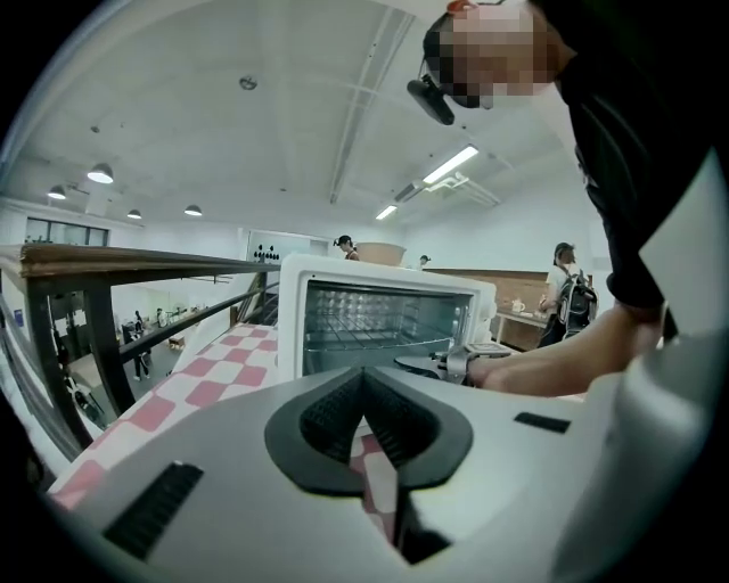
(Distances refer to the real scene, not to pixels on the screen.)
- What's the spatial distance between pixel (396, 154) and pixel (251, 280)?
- 213.3 in.
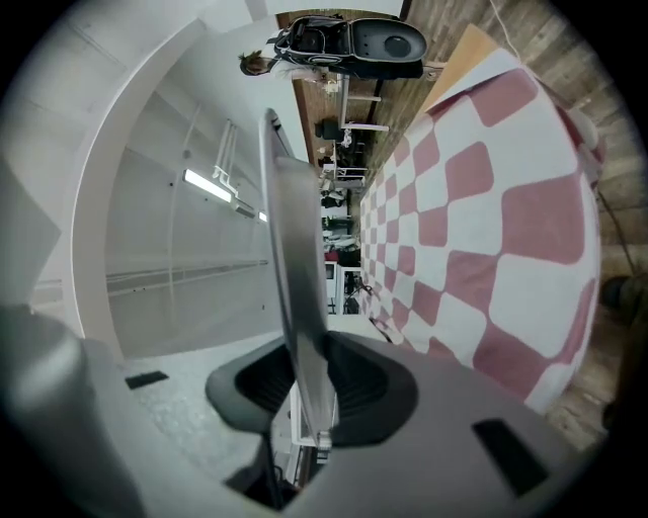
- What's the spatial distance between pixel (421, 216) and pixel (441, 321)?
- 7.7 in.
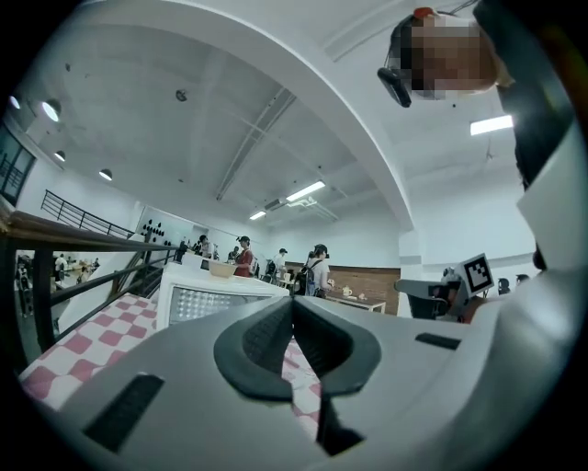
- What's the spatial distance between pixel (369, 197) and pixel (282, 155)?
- 95.7 in.
